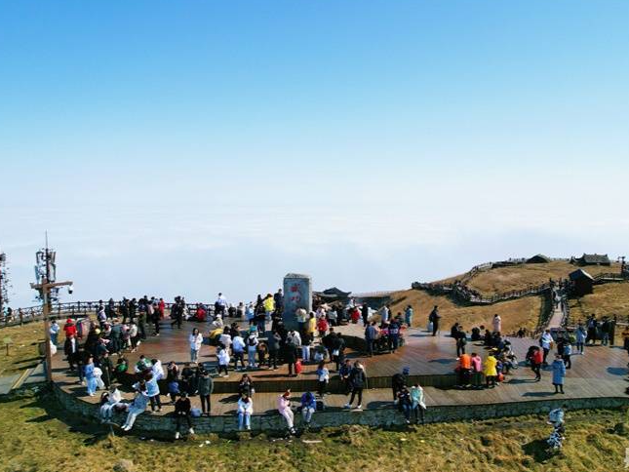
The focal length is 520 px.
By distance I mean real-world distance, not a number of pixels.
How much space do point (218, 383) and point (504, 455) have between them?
9933mm

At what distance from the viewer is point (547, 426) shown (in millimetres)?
16823

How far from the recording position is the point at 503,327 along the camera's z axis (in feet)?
132

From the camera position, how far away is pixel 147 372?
17667 mm

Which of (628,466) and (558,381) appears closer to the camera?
(628,466)

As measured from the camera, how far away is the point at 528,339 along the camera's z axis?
27.1 meters

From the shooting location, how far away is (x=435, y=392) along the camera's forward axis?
743 inches

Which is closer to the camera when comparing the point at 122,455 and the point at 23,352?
the point at 122,455

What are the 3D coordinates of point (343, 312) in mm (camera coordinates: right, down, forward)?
(1625, 4237, 28809)

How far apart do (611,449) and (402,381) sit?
657 centimetres

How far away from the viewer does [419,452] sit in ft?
52.1

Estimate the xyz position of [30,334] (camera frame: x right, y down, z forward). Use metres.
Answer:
(-18.06, 6.26, 33.95)

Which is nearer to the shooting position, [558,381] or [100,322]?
[558,381]

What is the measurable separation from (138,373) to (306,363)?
640 cm

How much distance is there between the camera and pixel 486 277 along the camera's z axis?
6038 cm

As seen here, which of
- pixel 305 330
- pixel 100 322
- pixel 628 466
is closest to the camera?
pixel 628 466

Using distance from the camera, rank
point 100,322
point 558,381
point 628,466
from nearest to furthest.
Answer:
point 628,466 → point 558,381 → point 100,322

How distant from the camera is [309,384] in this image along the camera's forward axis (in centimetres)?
1909

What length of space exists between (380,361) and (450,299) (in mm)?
32001

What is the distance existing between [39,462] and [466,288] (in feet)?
145

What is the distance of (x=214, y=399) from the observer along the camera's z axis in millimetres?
18500

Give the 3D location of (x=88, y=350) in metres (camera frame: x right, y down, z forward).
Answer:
(-8.95, 4.55, 21.05)

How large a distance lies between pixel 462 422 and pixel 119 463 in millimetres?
10806
